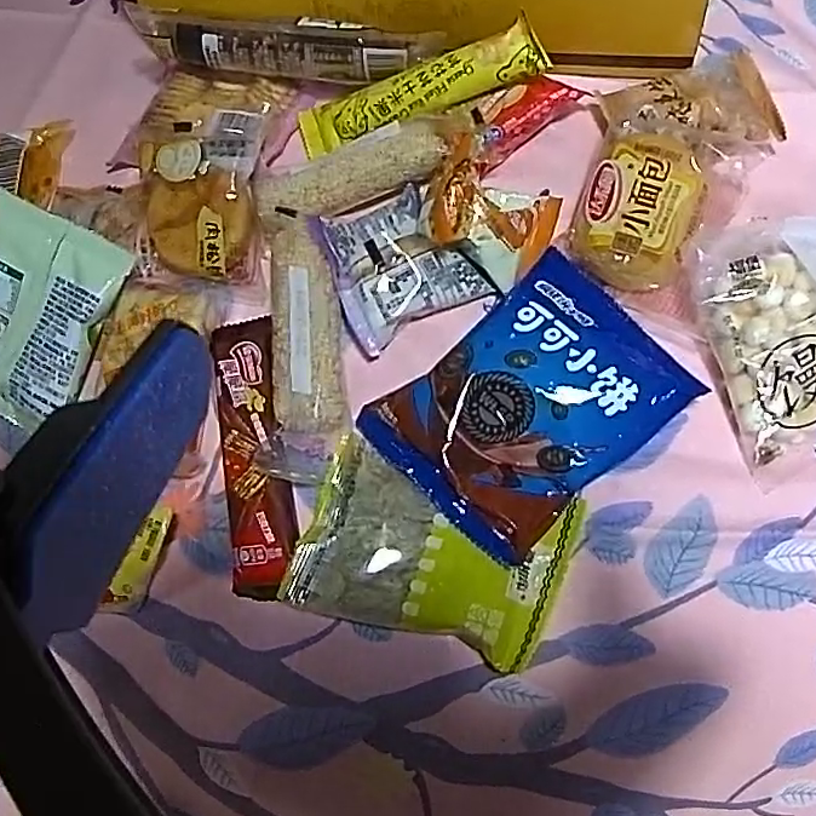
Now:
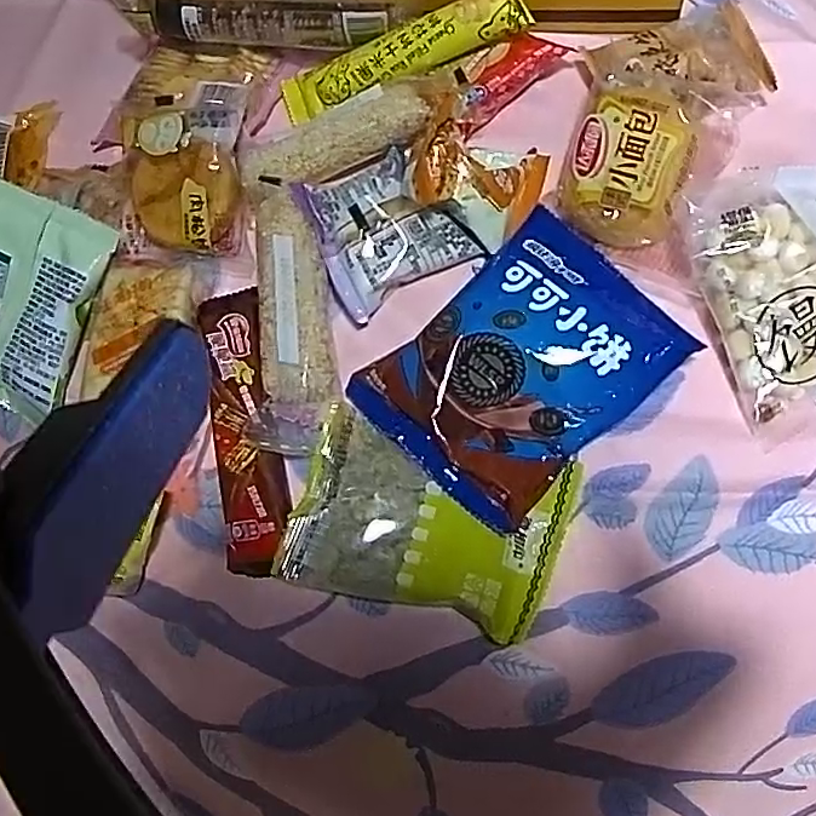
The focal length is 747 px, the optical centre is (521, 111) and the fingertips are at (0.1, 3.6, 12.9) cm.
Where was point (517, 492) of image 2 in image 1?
[522, 526]
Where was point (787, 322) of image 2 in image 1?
[789, 369]
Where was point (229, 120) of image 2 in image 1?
[247, 150]
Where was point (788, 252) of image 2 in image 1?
[793, 301]
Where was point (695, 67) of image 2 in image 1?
[707, 115]
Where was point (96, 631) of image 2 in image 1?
[96, 644]
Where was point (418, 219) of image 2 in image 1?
[432, 257]
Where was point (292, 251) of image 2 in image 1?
[307, 283]
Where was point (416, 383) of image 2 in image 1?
[427, 418]
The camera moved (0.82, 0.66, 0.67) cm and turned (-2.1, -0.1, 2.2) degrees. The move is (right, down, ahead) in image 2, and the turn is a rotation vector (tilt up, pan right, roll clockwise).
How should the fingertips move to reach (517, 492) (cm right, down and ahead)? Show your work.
In image 1: (522, 526)
Lens distortion: too large to triangulate
Depth ≈ 24.8 cm
Right of the camera ≈ -0.2 cm
Down from the camera ≈ 13.9 cm
From the fingertips = (right, down, depth) − fingertips = (-0.2, 13.9, 24.8) − (0.1, 3.6, 12.9) = (-0.3, 10.3, 11.9) cm
Between the fingers? no
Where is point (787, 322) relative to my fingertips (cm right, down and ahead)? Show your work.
In image 1: (789, 369)
Lens distortion: too large to triangulate
Depth ≈ 28.3 cm
Right of the camera ≈ 10.9 cm
Down from the camera ≈ 8.6 cm
From the fingertips = (right, down, depth) − fingertips = (10.9, 8.6, 28.3) − (0.1, 3.6, 12.9) = (10.8, 5.0, 15.4) cm
Between the fingers? no
